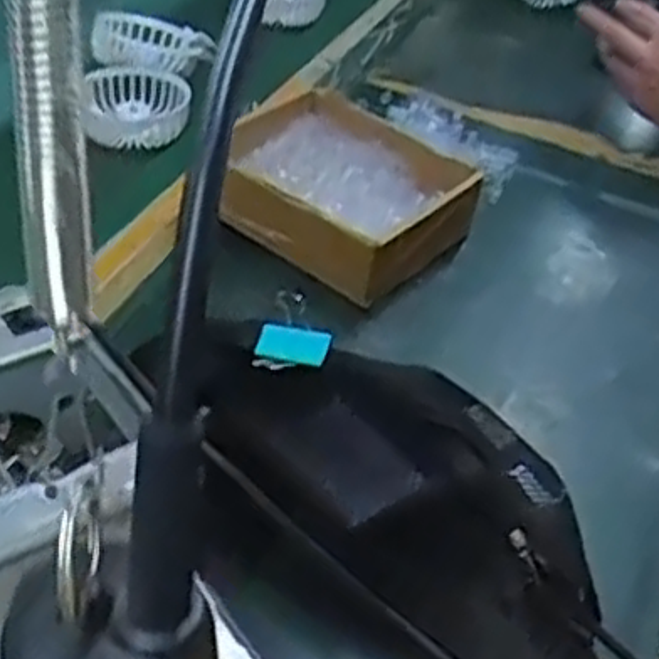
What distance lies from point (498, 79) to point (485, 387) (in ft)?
1.33

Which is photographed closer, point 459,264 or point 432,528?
point 432,528

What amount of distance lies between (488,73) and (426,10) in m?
0.08

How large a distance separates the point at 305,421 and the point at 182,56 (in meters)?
0.37

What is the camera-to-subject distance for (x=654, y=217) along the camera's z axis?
790 mm

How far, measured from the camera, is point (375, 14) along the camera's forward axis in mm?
898

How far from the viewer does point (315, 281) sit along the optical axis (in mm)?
685

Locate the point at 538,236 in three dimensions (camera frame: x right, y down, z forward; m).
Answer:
(0.145, -0.065, 0.739)

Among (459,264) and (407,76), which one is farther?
(407,76)

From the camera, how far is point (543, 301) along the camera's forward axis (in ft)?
2.27

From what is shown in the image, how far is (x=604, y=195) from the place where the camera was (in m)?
0.80

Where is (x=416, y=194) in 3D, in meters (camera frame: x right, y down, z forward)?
(0.059, -0.093, 0.729)

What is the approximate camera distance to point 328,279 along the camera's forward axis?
2.232 feet

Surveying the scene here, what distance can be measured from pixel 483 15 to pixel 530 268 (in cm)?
33.3

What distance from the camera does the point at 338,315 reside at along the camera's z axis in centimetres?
65.6

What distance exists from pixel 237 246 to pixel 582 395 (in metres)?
0.24

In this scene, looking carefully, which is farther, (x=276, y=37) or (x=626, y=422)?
(x=276, y=37)

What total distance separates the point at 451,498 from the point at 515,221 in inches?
12.05

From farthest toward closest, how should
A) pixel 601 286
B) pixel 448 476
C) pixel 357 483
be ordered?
pixel 601 286 > pixel 357 483 > pixel 448 476

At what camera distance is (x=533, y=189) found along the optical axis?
799 millimetres

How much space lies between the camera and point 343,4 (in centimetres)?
90.9

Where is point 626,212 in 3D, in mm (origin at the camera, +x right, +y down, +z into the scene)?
(218, -86, 785)

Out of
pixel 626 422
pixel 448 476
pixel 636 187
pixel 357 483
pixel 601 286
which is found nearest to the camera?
pixel 448 476
